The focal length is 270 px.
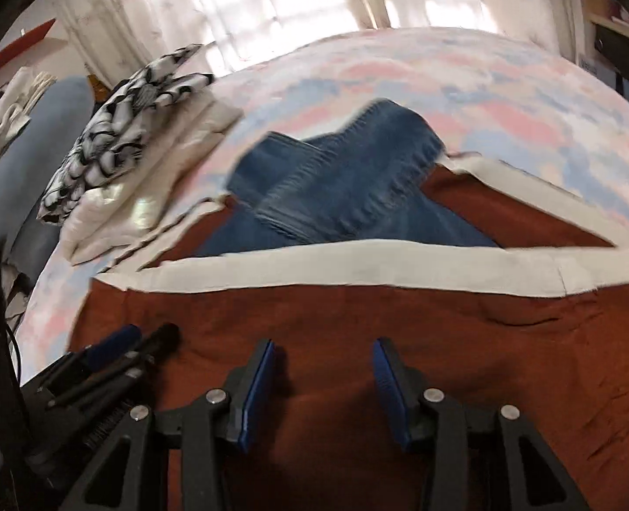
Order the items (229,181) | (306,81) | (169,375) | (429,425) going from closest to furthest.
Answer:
(429,425), (169,375), (229,181), (306,81)

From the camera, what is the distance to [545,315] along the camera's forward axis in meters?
0.09

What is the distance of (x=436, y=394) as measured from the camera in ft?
0.23

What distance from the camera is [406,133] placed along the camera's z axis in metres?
0.18

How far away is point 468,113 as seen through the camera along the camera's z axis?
0.23m

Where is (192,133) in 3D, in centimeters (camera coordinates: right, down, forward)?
(-16.8, -17.1, 31.7)

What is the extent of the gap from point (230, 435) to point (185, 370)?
8.2 cm

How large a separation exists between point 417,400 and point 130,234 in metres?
0.33

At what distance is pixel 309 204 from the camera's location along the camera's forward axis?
0.607 ft

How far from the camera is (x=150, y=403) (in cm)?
9.9

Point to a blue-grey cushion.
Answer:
(49, 119)

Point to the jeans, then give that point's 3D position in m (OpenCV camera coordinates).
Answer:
[346,184], at (0.022, -0.050, 0.185)

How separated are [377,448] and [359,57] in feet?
2.05

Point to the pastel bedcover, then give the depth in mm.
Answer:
[455, 84], 285 mm

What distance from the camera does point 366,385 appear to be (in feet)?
0.33

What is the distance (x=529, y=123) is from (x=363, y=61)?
0.36 m

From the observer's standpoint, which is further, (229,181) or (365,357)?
(229,181)

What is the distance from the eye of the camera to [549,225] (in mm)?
122

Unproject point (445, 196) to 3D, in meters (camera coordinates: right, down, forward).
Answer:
(0.086, -0.040, 0.159)

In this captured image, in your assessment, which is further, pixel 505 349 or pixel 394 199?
pixel 394 199
